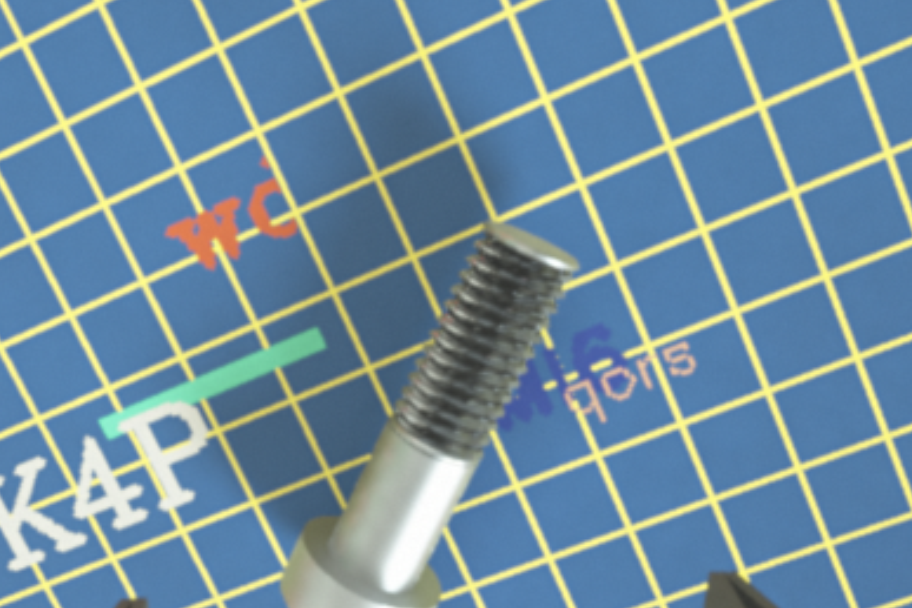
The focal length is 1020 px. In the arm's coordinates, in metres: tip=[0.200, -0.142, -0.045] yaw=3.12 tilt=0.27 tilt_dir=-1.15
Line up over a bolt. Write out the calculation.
Bolt: at (427, 456)
Spot straight below the gripper: (430, 497)
Gap right in the picture ≈ 0.000 m
Gap up in the picture ≈ 0.007 m
Picture right, in the arm's axes = (cos(yaw), sin(yaw)) = (cos(3.12), sin(3.12)) = (-1.000, 0.022)
Picture up, in the arm's axes = (-sin(yaw), cos(yaw)) = (-0.022, -1.000)
Move = gap right * picture right + gap up * picture up = 0.000 * (-1.000, 0.022) + 0.007 * (-0.022, -1.000) = (0.000, -0.007) m
Goal = tip + move = (0.200, -0.142) + (0.000, -0.007) = (0.200, -0.149) m
Length of the move = sqrt(0.000^2 + (-0.007)^2) = 0.007 m
Lined up to begin with (within 0.02 m)? 0.007 < 0.02, so yes
